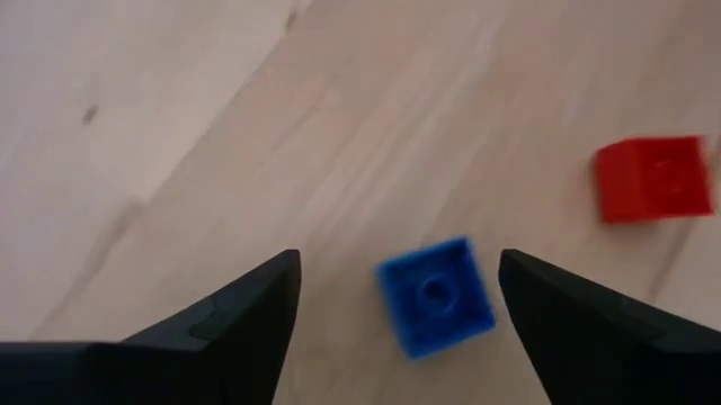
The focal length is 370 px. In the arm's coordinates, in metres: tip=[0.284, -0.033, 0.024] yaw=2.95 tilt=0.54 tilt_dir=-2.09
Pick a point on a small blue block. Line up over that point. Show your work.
Small blue block: pixel (432, 285)
Spot straight below the gripper: (378, 269)
Offset right in the image ≈ 0.020 m
Offset up in the image ≈ -0.006 m
Image right, in the arm's axes = (cos(yaw), sin(yaw)) = (cos(2.95), sin(2.95)) = (-0.982, 0.190)
Image up, in the arm's axes = (-sin(yaw), cos(yaw)) = (-0.190, -0.982)
Move = offset right * image right + offset up * image up = 0.020 * (-0.982, 0.190) + (-0.006) * (-0.190, -0.982) = (-0.019, 0.010) m
Target = tip + move = (0.284, -0.033) + (-0.019, 0.010) = (0.265, -0.023) m
Distance to move = sqrt((-0.019)^2 + 0.010^2) = 0.021 m
Lined up already (within 0.02 m)? 0.021 >= 0.02, so no
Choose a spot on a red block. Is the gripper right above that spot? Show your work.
Red block: pixel (651, 173)
Spot straight below the gripper: (378, 269)
Offset right in the image ≈ 0.106 m
Offset up in the image ≈ 0.036 m
Image right, in the arm's axes = (cos(yaw), sin(yaw)) = (cos(2.95), sin(2.95)) = (-0.982, 0.190)
Image up, in the arm's axes = (-sin(yaw), cos(yaw)) = (-0.190, -0.982)
Move = offset right * image right + offset up * image up = 0.106 * (-0.982, 0.190) + 0.036 * (-0.190, -0.982) = (-0.111, -0.015) m
Target = tip + move = (0.284, -0.033) + (-0.111, -0.015) = (0.173, -0.048) m
Distance to move = sqrt((-0.111)^2 + (-0.015)^2) = 0.112 m
Lined up (within 0.02 m)? 0.112 >= 0.02, so no
